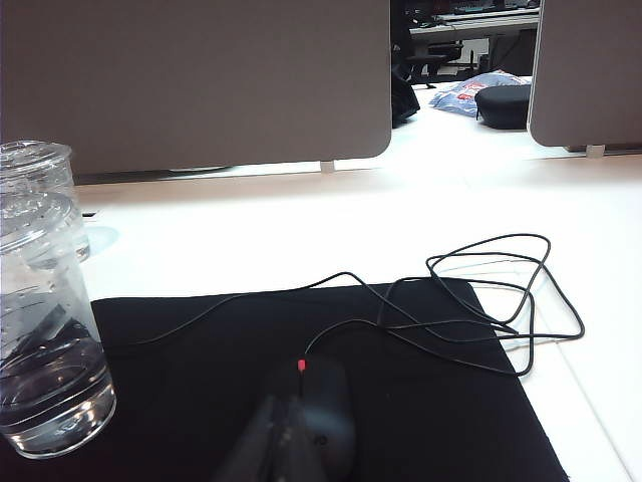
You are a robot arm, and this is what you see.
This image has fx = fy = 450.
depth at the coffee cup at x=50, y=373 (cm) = 26
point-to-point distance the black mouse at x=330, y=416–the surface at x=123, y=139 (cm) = 62
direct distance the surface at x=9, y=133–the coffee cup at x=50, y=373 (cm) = 63
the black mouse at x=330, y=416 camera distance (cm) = 26
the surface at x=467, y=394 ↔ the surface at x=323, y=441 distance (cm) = 11
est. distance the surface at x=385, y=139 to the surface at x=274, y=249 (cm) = 29
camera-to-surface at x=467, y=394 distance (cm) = 30
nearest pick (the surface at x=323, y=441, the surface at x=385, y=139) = surface at x=323, y=441
